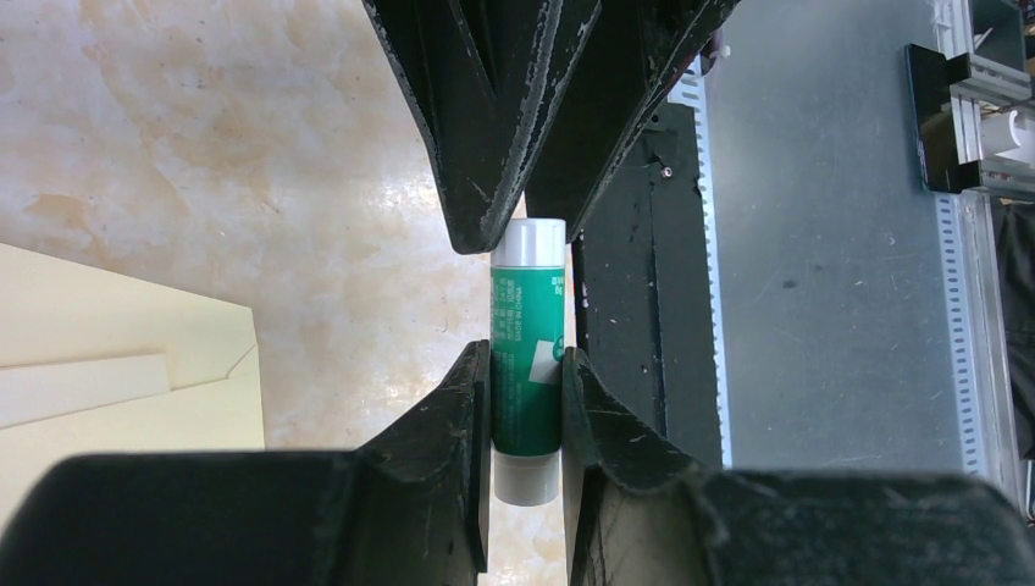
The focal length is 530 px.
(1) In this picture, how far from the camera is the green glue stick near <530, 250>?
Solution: Roughly 12.8 centimeters from the viewpoint.
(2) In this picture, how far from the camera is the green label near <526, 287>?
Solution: Roughly 12.8 centimeters from the viewpoint.
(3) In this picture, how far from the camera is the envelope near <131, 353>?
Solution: Roughly 24.6 centimeters from the viewpoint.
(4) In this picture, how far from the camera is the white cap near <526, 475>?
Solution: Roughly 13.3 centimeters from the viewpoint.
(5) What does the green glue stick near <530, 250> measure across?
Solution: 1.7 centimeters wide.
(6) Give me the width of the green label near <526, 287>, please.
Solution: My estimate is 1.7 centimeters.
